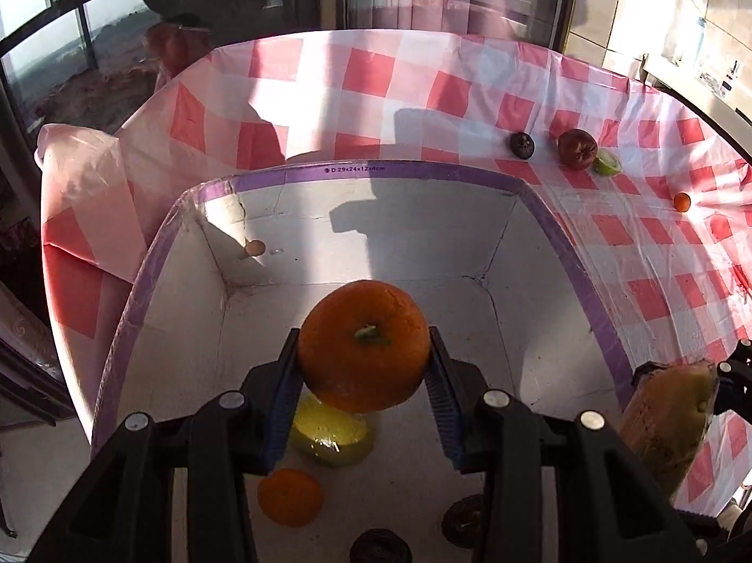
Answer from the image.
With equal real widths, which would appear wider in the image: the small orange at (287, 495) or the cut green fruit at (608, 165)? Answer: the small orange
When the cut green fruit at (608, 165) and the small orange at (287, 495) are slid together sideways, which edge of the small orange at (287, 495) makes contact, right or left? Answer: right
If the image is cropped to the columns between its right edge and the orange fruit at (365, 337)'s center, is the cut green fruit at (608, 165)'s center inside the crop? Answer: yes
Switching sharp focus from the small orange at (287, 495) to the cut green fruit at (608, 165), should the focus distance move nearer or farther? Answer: farther
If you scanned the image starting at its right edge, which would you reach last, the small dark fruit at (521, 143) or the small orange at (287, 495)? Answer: the small orange
